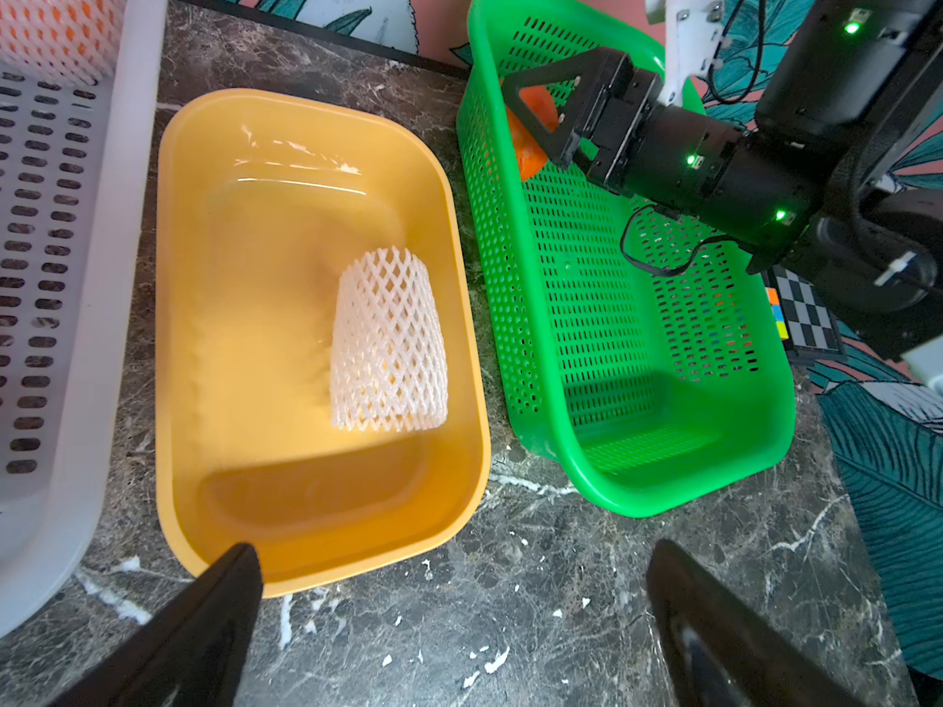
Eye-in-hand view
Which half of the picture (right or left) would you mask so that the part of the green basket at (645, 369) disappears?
right
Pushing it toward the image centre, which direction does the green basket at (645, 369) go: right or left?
left
